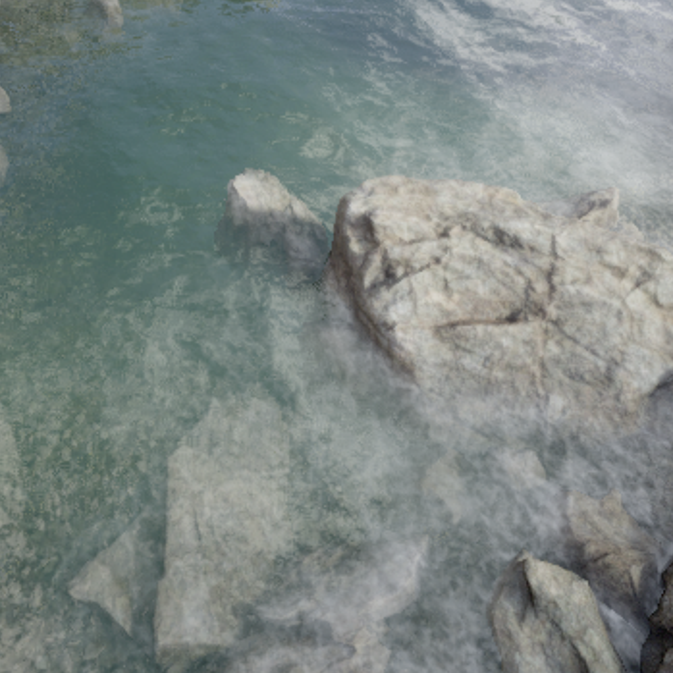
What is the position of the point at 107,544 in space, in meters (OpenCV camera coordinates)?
(-3.75, 3.31, 10.10)

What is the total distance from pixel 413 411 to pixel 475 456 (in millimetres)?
1366

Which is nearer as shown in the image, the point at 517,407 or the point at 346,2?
the point at 517,407

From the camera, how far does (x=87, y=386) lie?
11498 millimetres

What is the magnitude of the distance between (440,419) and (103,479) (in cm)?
613

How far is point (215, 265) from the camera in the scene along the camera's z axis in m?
13.8

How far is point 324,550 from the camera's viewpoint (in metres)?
10.6

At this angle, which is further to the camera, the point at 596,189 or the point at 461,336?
the point at 596,189

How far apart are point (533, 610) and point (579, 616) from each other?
578 millimetres

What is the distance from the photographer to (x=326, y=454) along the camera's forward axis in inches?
473

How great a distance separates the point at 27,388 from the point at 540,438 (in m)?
9.52

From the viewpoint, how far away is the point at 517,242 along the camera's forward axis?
11.7 metres

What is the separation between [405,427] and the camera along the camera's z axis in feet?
40.6

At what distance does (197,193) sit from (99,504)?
7.67 metres

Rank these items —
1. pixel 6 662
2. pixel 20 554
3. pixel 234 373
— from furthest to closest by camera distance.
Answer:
pixel 234 373 → pixel 20 554 → pixel 6 662

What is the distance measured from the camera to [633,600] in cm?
1039

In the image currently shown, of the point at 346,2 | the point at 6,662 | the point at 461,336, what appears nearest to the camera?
the point at 6,662

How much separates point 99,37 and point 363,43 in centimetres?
895

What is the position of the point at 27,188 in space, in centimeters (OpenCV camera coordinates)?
(-728, -347, 1324)

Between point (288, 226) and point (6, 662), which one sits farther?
point (288, 226)

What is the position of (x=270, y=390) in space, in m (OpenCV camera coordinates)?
(-1.35, 1.00, 12.33)

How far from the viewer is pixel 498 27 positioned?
22536 mm

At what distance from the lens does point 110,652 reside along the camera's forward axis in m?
9.40
